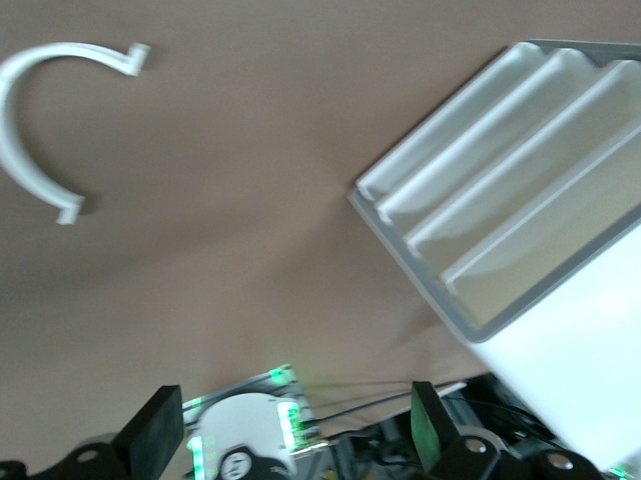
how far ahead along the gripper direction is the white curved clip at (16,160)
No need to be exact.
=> 21 cm
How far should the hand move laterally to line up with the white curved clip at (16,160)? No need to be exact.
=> left 28 cm
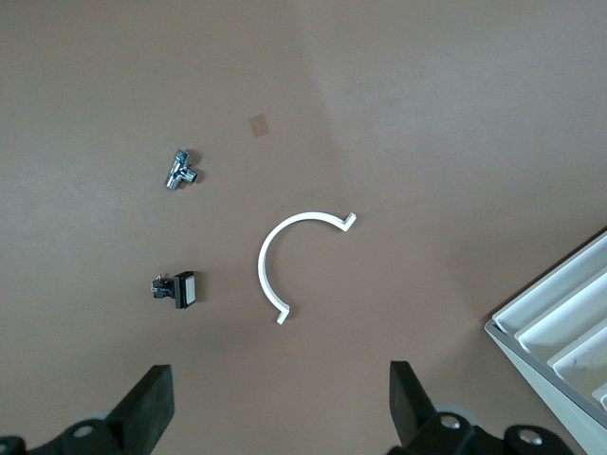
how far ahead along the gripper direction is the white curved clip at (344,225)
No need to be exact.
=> 38 cm
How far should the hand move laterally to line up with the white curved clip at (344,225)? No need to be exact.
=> right 7 cm
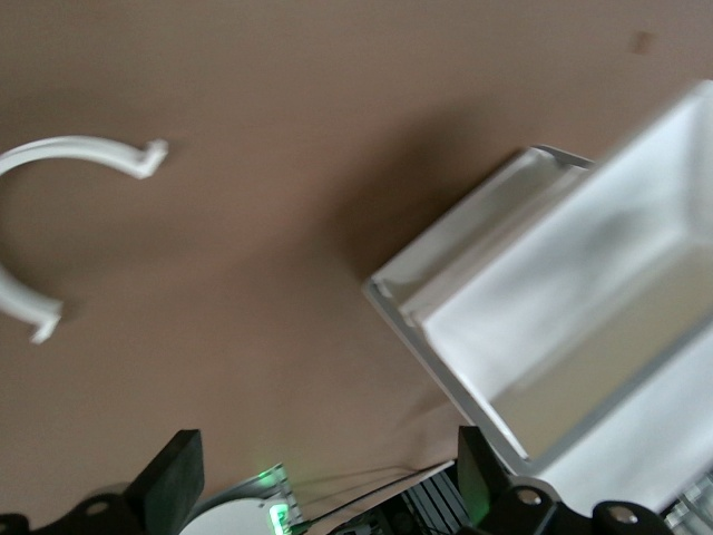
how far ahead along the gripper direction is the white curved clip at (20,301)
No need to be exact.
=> 19 cm
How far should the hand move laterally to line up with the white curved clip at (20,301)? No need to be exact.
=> left 27 cm
